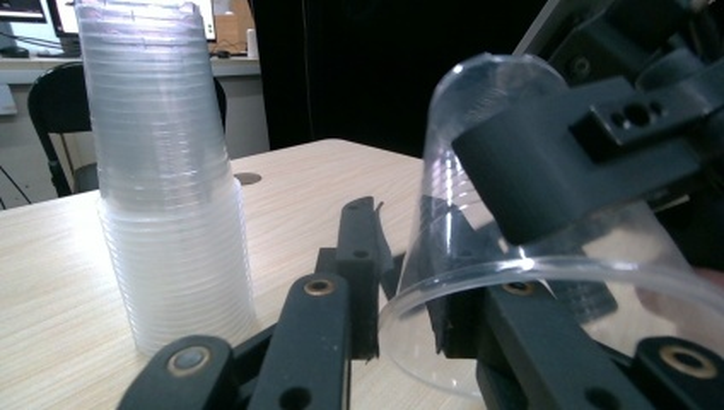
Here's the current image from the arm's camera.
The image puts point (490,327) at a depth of 6.9 centimeters.
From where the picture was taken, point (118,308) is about 25.1 centimeters away.
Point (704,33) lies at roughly 13.0 centimeters from the camera.
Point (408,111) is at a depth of 109.8 centimeters.
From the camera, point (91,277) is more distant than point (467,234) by 20.4 centimeters.
